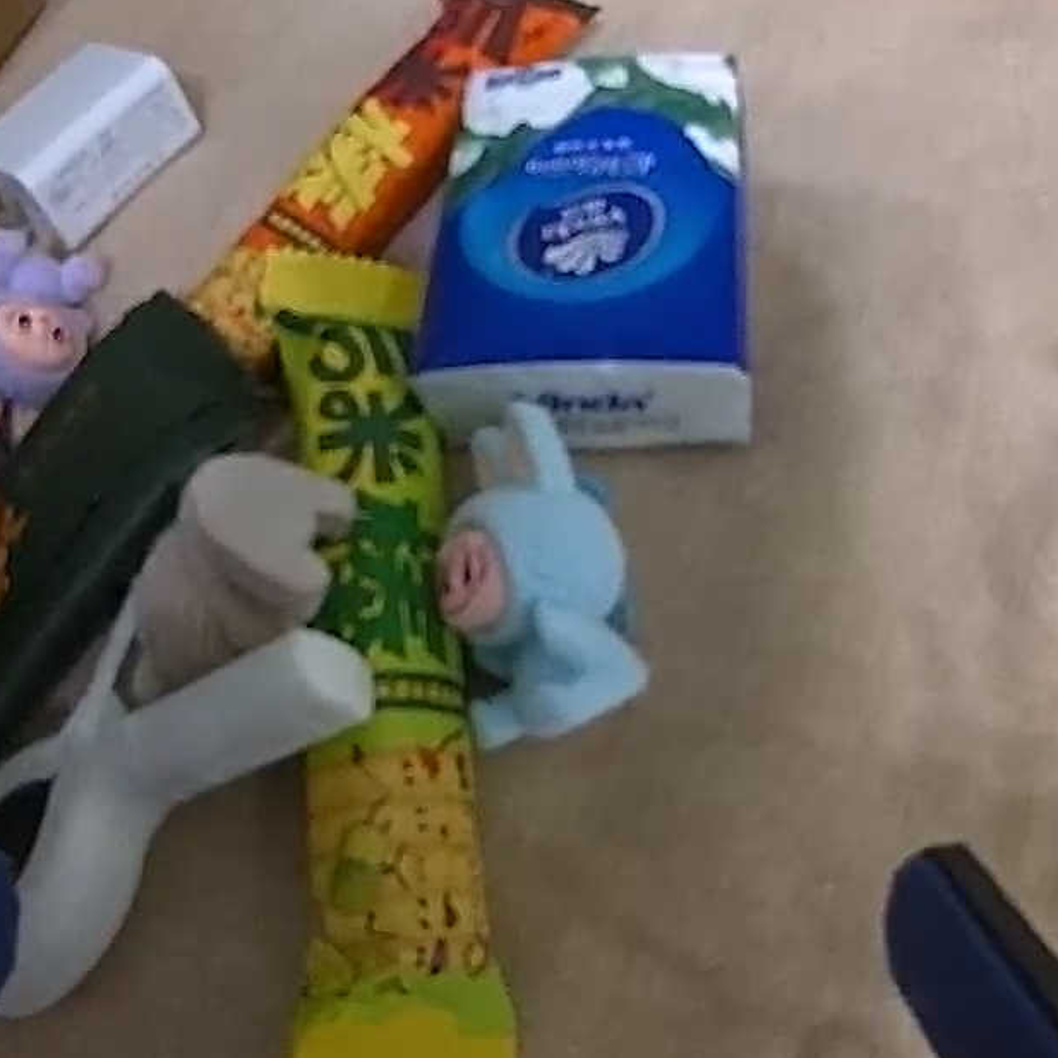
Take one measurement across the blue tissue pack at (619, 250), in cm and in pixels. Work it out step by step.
Actual size ~ 4.7 cm
Endpoints: (434, 256), (744, 247)
Size in the image = sqrt((744 - 434)**2 + (256 - 247)**2) = 310 px
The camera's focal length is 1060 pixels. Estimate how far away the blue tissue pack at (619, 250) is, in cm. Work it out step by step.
Distance from the camera = focal length * actual size / size in the image = 1060 * 4.7 / 310 = 16.1 cm
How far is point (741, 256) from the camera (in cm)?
14.6
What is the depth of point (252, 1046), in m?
0.139
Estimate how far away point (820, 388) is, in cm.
15.8
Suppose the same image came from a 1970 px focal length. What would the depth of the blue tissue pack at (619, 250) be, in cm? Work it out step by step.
Distance from the camera = focal length * actual size / size in the image = 1970 * 4.7 / 310 = 29.9 cm
